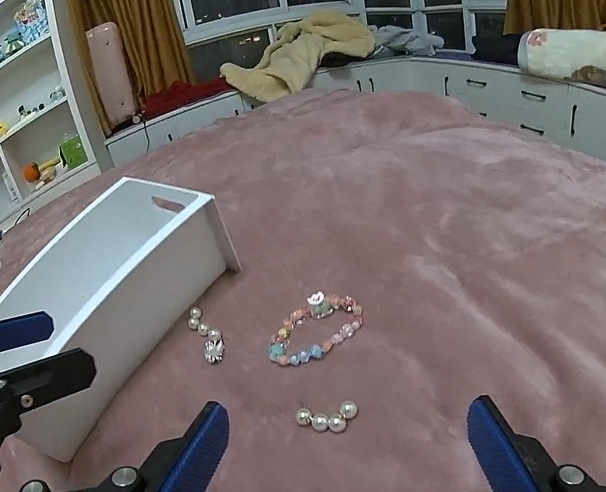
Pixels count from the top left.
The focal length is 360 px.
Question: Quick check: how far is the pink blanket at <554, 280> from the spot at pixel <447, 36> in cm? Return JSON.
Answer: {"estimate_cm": 270.7}

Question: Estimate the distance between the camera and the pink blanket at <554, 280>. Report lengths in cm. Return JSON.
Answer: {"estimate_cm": 26.1}

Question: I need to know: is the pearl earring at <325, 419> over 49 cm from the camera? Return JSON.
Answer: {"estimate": false}

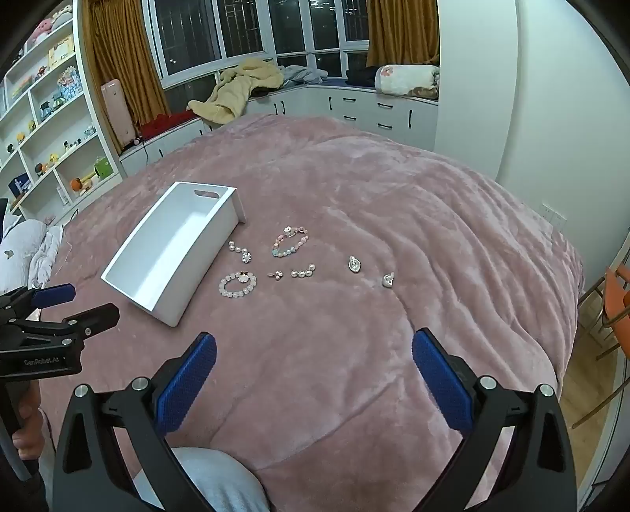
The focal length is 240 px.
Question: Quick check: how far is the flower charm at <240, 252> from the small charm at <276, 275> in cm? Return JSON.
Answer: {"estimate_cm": 10.3}

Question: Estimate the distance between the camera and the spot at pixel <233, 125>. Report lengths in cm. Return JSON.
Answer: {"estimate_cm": 112.9}

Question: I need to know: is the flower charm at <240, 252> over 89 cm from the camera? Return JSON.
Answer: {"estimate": false}

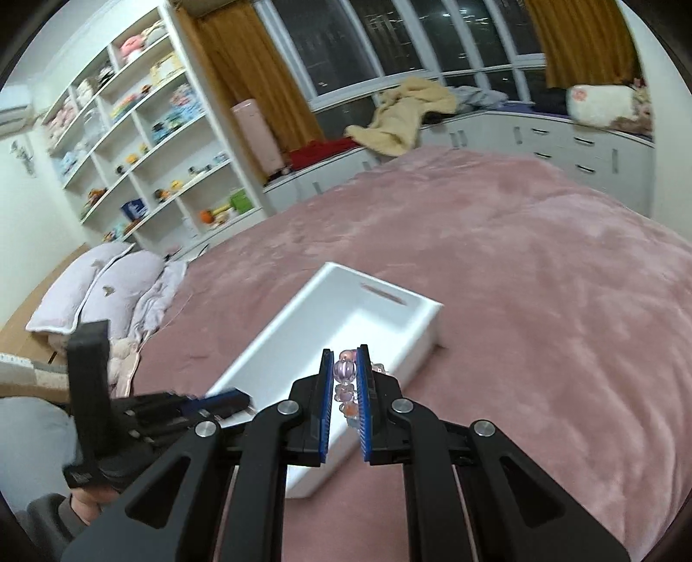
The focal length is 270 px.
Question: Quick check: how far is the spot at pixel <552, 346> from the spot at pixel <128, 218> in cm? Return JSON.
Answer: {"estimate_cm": 190.5}

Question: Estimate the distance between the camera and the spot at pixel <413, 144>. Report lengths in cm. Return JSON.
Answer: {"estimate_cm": 148.4}

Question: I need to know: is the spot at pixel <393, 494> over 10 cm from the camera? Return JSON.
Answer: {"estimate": true}

